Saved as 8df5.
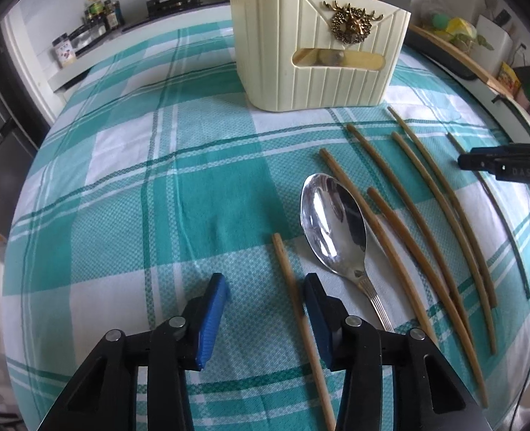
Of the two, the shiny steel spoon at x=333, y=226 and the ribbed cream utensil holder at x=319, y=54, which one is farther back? the ribbed cream utensil holder
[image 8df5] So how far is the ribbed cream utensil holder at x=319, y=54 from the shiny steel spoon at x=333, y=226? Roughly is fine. 6 inches
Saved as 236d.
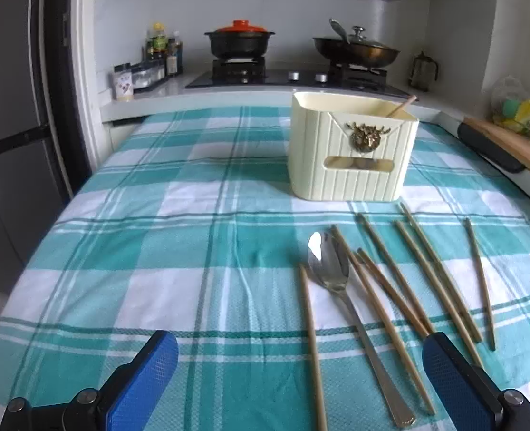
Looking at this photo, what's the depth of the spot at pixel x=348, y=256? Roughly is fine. 12 inches
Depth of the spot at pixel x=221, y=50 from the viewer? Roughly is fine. 36 inches
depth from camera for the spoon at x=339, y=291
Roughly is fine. 10 inches
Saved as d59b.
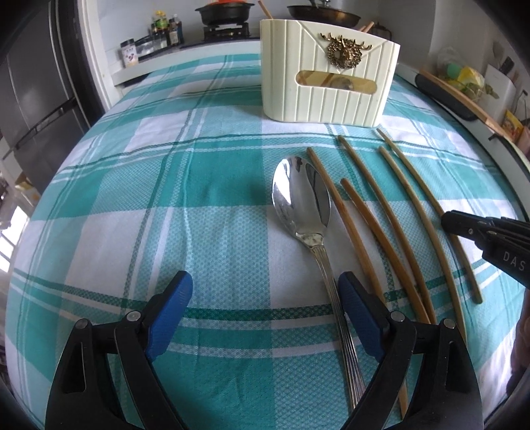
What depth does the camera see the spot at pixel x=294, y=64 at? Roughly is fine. 6 inches
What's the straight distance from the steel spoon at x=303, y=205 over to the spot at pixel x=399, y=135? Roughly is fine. 8 inches
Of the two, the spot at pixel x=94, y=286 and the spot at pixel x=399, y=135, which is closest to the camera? the spot at pixel x=94, y=286
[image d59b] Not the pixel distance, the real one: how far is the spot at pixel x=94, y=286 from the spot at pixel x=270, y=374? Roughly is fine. 5 inches
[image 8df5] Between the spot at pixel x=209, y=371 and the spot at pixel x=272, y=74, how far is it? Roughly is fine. 9 inches
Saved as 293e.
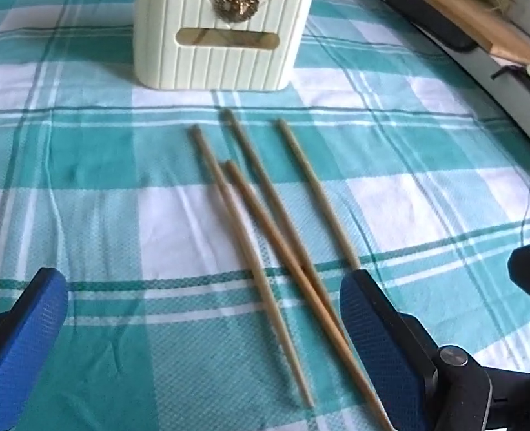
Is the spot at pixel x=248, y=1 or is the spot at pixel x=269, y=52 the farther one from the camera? the spot at pixel x=269, y=52
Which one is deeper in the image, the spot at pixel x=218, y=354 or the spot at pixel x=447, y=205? the spot at pixel x=447, y=205
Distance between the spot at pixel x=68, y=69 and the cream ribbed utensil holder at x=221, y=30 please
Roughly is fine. 6 inches
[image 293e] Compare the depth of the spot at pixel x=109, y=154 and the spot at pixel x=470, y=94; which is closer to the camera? the spot at pixel x=109, y=154
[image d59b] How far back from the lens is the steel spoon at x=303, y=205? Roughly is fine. 5 inches
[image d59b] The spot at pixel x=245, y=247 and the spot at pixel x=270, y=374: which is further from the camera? the spot at pixel x=245, y=247
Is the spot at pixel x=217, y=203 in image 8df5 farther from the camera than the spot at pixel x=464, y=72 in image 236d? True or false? false
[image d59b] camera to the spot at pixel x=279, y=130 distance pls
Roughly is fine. 8 inches
